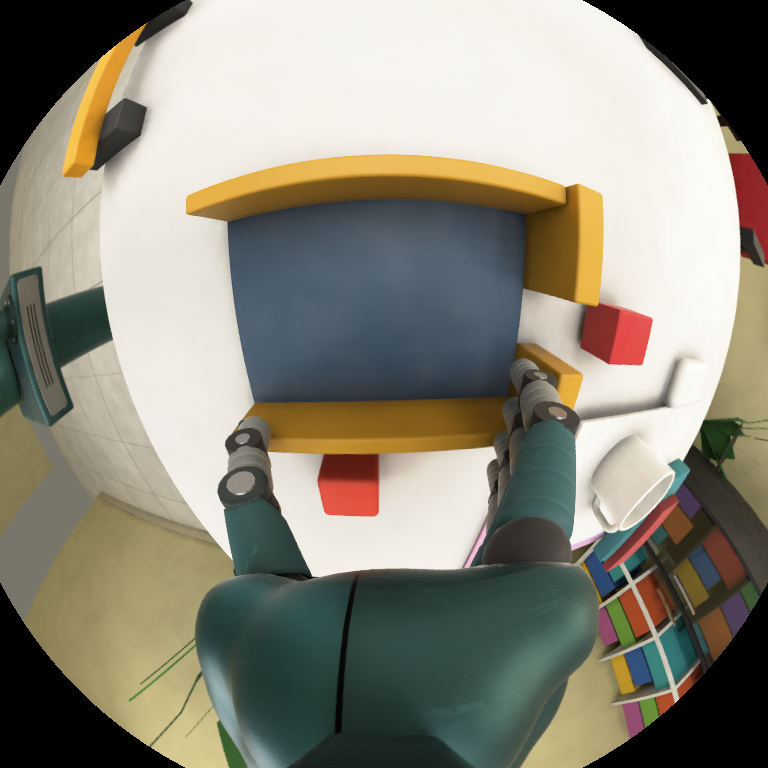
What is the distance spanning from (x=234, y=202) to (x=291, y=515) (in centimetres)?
29.3

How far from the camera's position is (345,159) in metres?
0.084

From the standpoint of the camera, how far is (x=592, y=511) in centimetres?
25.7

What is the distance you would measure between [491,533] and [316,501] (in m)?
0.221

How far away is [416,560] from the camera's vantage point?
309mm

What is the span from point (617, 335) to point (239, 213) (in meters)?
0.255

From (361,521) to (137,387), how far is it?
0.285m

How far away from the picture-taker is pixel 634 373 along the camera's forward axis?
18.7cm

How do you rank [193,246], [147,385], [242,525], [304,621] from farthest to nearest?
[147,385] > [193,246] > [242,525] > [304,621]

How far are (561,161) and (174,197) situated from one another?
29.3 centimetres

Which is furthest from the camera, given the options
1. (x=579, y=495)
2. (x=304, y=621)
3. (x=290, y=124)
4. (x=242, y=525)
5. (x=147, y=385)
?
(x=579, y=495)

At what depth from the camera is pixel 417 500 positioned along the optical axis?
245mm

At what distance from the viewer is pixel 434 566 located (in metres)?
0.322

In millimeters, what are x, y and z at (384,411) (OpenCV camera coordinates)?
(0, 19, 175)

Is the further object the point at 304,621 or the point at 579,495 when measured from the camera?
the point at 579,495

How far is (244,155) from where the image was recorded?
0.362 feet

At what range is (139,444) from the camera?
120.8 cm

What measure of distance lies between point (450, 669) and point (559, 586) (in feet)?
0.067

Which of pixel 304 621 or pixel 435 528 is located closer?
pixel 304 621

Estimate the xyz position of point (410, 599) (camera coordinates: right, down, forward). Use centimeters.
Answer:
(0.3, 2.8, 2.6)

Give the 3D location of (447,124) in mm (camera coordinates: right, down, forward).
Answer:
(42, -170, 106)

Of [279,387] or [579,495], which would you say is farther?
[579,495]

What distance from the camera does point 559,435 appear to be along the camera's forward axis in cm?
6.1
